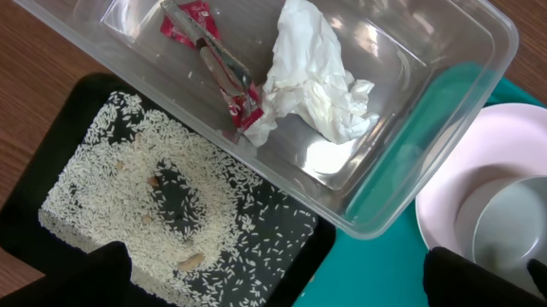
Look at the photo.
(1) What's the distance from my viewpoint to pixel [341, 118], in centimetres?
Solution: 27.4 cm
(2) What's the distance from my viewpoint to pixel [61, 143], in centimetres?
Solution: 30.0 cm
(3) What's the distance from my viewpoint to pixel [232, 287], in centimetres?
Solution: 32.4 cm
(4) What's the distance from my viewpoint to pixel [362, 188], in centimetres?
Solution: 30.8 cm
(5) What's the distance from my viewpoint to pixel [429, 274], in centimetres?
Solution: 9.3 cm
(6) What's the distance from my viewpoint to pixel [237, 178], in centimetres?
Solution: 31.4 cm
